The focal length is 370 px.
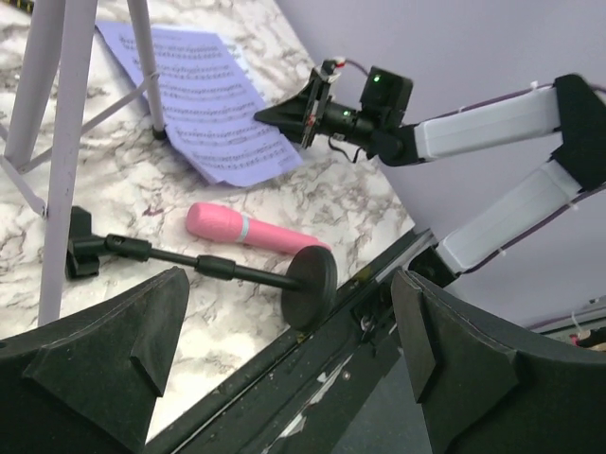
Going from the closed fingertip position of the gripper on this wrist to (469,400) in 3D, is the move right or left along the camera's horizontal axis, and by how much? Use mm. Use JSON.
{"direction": "right", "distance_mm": 43}

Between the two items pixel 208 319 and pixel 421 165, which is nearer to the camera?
pixel 208 319

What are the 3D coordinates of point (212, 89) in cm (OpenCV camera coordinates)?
(-15.2, -23.2, 60.2)

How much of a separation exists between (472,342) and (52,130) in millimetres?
463

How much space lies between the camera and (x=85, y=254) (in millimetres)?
329

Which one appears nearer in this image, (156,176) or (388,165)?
(156,176)

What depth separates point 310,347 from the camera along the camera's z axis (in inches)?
19.86

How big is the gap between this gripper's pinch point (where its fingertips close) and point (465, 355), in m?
0.078

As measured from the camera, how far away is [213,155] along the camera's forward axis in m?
0.534

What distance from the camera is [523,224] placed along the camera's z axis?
474 millimetres

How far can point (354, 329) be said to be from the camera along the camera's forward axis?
57.5cm

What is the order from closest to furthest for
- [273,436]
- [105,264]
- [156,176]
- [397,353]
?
[105,264] → [273,436] → [156,176] → [397,353]

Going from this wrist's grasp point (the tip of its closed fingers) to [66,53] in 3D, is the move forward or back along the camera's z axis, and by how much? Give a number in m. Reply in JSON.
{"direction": "forward", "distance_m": 0.043}

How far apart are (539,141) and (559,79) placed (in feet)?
1.112

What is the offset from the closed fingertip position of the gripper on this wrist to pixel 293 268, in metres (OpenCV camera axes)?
(-0.010, 0.029, 0.337)

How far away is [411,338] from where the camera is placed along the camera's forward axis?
12.7 centimetres

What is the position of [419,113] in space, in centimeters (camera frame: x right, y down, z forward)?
(25.3, -26.2, 82.4)

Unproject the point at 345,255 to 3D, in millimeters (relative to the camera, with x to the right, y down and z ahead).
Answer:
(67, 42, 645)

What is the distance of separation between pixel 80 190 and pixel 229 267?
17.6cm

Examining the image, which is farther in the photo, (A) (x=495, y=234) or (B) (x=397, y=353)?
(B) (x=397, y=353)

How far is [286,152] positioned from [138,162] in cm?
22.5

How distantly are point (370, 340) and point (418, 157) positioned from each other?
29.1 cm

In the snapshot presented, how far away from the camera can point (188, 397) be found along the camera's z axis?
0.372 metres

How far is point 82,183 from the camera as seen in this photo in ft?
1.296

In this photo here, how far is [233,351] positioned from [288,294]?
99 millimetres

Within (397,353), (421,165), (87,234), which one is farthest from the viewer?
(421,165)

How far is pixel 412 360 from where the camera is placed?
4.94 inches
